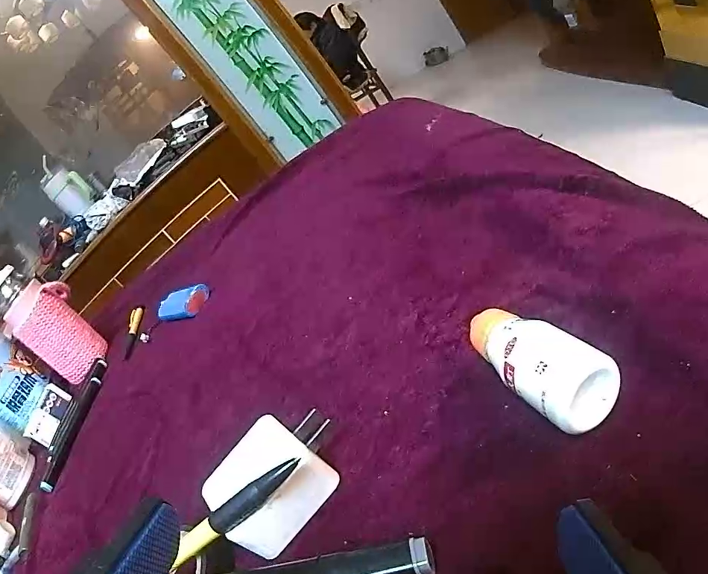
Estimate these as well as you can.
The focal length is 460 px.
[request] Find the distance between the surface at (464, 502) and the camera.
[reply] roughly 139mm
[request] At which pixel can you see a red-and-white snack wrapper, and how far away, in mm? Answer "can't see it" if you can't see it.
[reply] can't see it
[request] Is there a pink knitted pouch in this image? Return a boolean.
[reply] true
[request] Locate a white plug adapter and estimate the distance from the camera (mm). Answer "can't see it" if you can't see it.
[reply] (249, 461), 182mm
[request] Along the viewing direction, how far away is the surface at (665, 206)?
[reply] roughly 177mm
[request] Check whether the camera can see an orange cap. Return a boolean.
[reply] true
